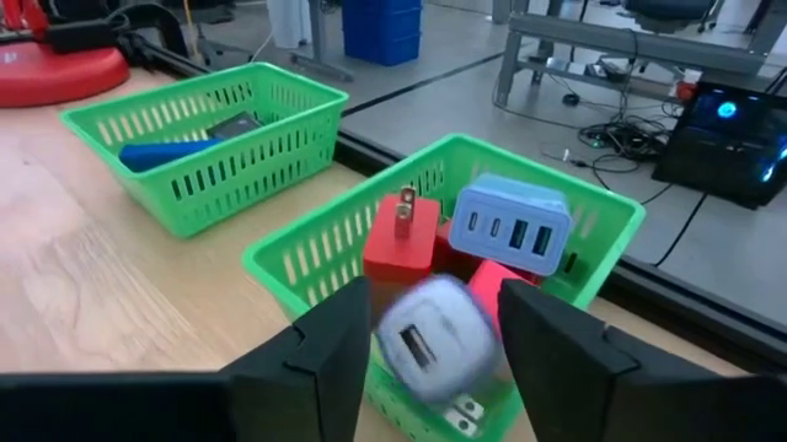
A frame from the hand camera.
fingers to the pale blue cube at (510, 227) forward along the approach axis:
5.7 centimeters
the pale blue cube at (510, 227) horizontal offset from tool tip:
right 3.7 centimeters
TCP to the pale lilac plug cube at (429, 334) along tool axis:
0.7 centimeters
